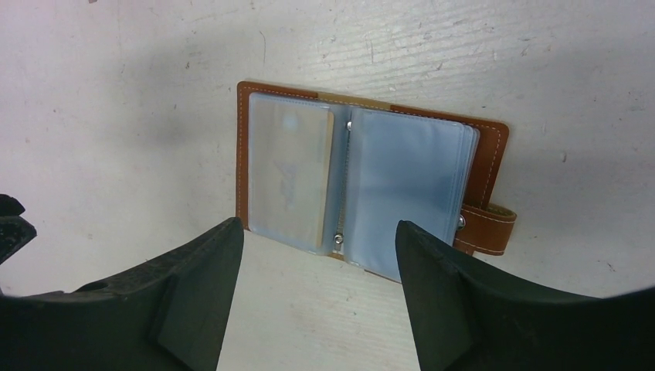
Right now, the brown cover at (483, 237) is 8 centimetres from the gripper tips.
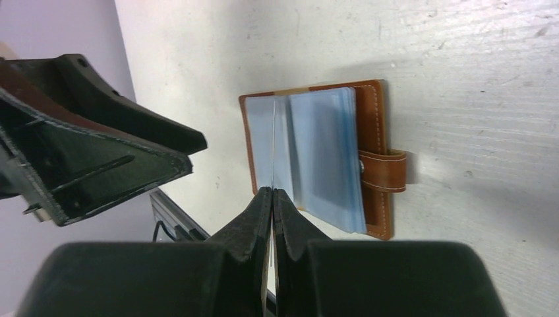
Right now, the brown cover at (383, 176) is 7 centimetres from the gripper tips.
